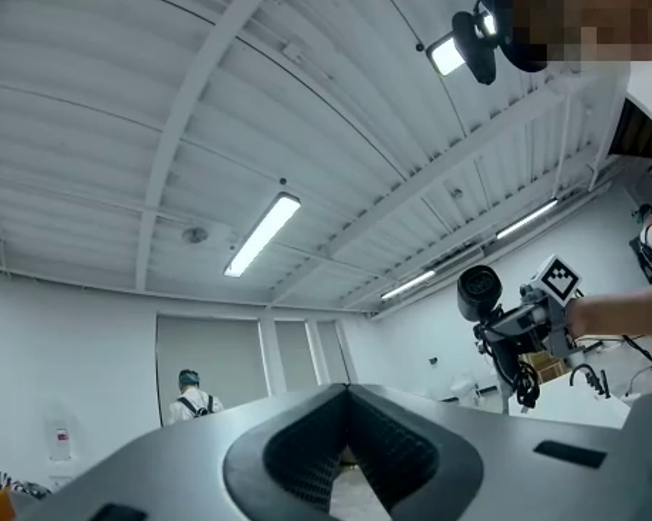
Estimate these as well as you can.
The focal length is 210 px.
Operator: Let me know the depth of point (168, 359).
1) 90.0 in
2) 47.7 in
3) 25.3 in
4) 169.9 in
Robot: 1
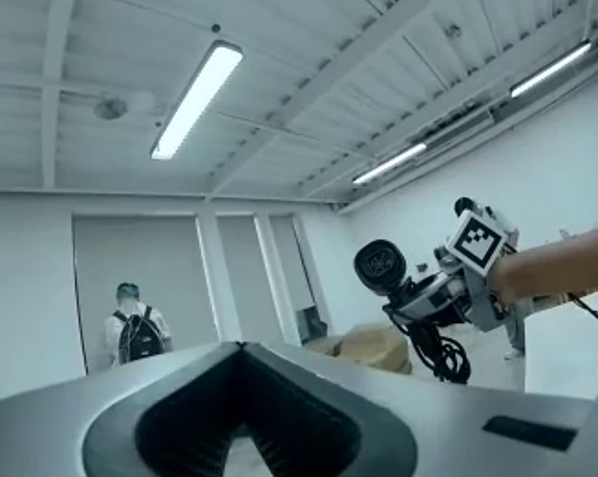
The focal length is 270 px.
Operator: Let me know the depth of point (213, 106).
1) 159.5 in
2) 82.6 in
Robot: 2
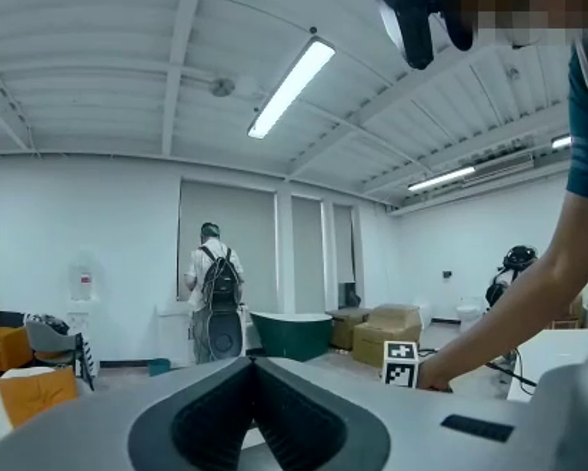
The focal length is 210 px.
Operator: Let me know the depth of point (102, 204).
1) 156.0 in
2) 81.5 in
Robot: 2
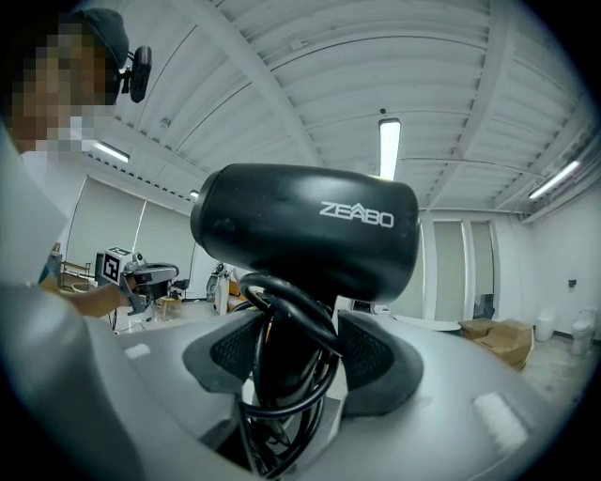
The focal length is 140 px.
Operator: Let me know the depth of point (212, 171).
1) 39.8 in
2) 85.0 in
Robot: 2
